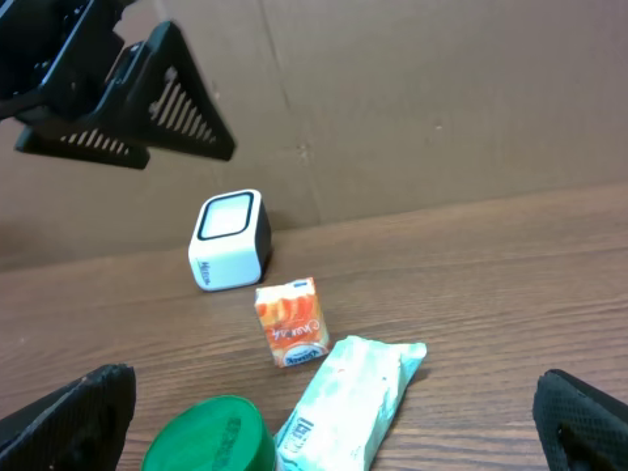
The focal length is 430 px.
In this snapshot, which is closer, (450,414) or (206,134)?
(206,134)

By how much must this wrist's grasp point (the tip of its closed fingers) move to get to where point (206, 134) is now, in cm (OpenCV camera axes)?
(-6.7, -9.4, 15.6)

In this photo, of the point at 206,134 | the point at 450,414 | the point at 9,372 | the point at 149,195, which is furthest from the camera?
the point at 149,195

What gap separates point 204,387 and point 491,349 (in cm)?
25.4

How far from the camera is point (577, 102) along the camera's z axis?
1.669 ft

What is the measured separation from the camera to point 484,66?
51.5 centimetres

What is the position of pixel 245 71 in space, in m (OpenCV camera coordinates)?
(-0.093, -0.226, 0.586)

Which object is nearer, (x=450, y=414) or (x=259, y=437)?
(x=259, y=437)

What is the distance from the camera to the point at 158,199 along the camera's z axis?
28.16 inches

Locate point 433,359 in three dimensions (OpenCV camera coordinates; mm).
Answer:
(100, 102, 347)

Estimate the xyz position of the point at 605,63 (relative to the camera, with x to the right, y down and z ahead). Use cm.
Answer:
(34.7, -20.5, 48.4)

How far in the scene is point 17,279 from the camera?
2.602 ft

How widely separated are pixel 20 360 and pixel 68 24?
0.465 m

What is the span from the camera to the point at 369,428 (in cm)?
27.9

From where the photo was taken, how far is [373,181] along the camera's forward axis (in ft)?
2.015

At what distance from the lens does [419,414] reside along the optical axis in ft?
0.992

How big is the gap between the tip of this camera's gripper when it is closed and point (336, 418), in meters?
0.219

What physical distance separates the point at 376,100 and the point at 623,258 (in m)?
0.342

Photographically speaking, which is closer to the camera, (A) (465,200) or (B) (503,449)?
(B) (503,449)

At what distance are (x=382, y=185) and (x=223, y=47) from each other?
29.0cm

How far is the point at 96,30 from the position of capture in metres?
0.204

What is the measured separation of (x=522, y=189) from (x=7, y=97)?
1.859ft

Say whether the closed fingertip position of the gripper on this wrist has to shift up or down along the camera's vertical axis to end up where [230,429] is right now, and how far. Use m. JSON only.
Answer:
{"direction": "down", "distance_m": 0.070}

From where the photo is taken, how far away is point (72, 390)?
0.079 metres

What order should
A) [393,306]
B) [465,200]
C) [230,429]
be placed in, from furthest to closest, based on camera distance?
1. [465,200]
2. [393,306]
3. [230,429]

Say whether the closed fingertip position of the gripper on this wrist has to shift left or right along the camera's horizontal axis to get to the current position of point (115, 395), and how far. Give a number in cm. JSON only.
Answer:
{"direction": "left", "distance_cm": 4.6}

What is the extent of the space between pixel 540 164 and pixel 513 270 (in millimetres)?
205
